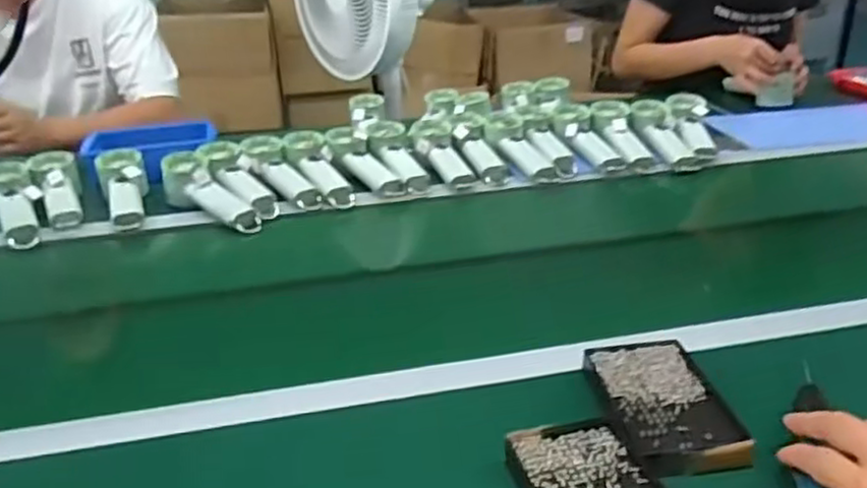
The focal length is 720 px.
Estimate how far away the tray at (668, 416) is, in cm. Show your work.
Edges: (585, 352), (751, 464)
Physical size: about 16.5 cm
Size in the image = sqrt((751 - 585)^2 + (464 - 352)^2) = 200 px
Depth = focal length * physical size / size in the image = 720 * 16.5 / 200 = 59.4 cm
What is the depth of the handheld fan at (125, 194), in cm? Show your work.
Edges: (116, 149), (133, 230)
Physical size: about 11.9 cm
Size in the image = sqrt((133 - 116)^2 + (230 - 149)^2) = 83 px
Depth = focal length * physical size / size in the image = 720 * 11.9 / 83 = 103.2 cm
